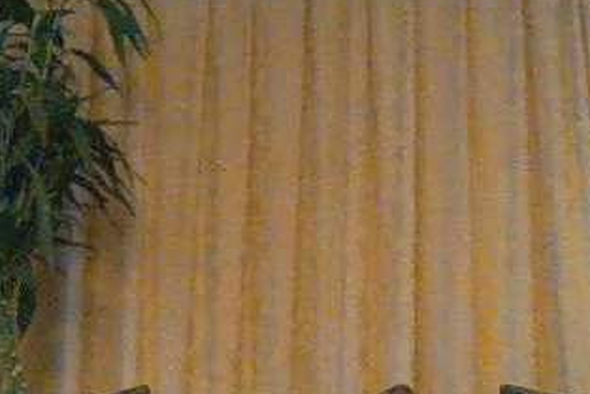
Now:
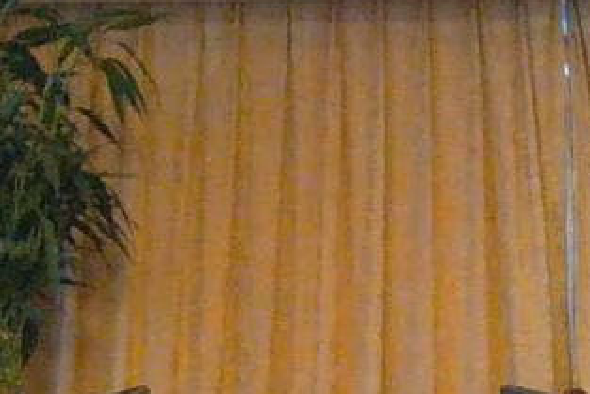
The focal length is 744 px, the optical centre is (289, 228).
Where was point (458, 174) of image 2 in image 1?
[498, 117]
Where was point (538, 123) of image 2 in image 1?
[588, 58]
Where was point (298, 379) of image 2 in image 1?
[324, 346]
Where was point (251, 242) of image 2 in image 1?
[270, 196]
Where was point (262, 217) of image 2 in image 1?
[282, 169]
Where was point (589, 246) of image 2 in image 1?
out of view
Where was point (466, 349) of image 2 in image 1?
[508, 311]
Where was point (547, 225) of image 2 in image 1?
out of view
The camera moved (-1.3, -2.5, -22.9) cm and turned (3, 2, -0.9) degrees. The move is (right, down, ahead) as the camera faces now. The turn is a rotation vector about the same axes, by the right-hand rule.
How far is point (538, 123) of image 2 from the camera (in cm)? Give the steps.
Match in image 1: (588, 58)
Lens distortion: small
With the camera's turn undone = (588, 58) rotated by (-3, -2, 0.9) degrees = (558, 105)
Disparity in x = 558 - 538 = 20 px
Pixels from centre = 558 - 289 = 269 px
Depth = (focal length * move right - pixels from centre * move ahead) / disparity = (744 * (-1.3) - 269 * (-22.9)) / 20 = (-967.2 - (-6160.1)) / 20 = 5192.9 / 20 = 259.6 cm
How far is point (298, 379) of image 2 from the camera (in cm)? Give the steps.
Match in image 1: (324, 346)
Lens distortion: small
With the camera's turn undone = (324, 346) rotated by (-3, -2, 0.9) degrees = (296, 387)
Disparity in y = 387 - 379 = 8 px, too small to triangulate
Depth: about 252.3 cm
